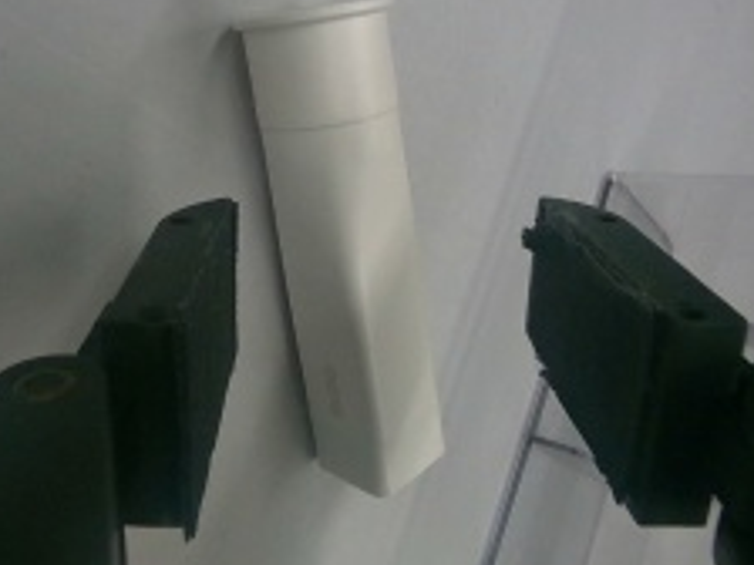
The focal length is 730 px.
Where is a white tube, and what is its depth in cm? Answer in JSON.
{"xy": [341, 230], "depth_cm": 12.1}
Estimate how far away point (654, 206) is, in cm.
20.5
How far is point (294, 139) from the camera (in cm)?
11.8
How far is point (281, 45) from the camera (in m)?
0.112
